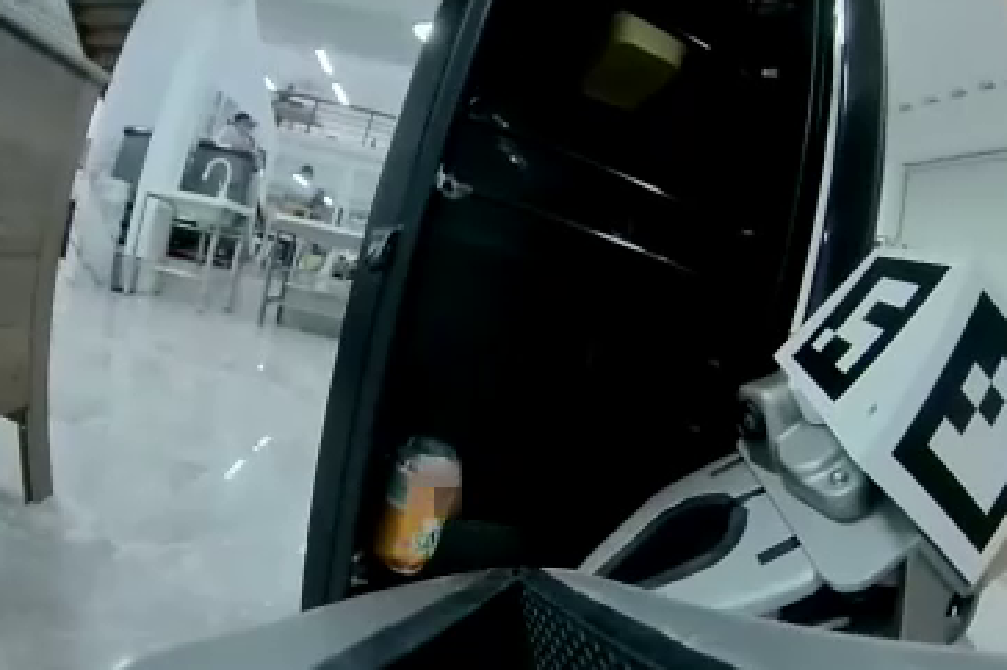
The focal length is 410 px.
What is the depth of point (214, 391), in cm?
129.4
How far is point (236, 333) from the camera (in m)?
2.283
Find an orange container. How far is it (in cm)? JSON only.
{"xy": [421, 510], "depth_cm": 33.9}
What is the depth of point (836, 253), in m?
0.323
